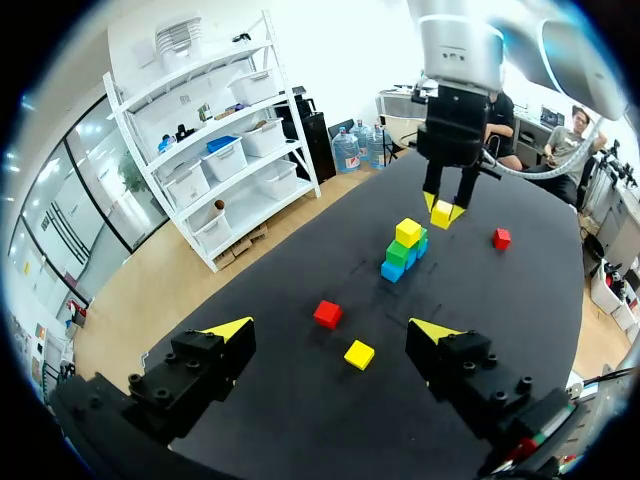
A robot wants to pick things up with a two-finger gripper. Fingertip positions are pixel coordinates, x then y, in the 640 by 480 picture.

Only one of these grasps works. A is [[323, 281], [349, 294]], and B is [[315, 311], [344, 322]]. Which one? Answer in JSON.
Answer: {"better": "B", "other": "misses"}

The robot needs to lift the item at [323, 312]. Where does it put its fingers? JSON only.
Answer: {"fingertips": [[306, 319], [353, 313]]}

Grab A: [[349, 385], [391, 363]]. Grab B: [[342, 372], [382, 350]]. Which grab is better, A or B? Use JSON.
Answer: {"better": "B", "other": "slips"}

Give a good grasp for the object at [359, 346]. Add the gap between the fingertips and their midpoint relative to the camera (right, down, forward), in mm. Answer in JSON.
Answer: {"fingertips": [[345, 349], [376, 366]], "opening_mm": 53, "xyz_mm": [44, 161, 267]}

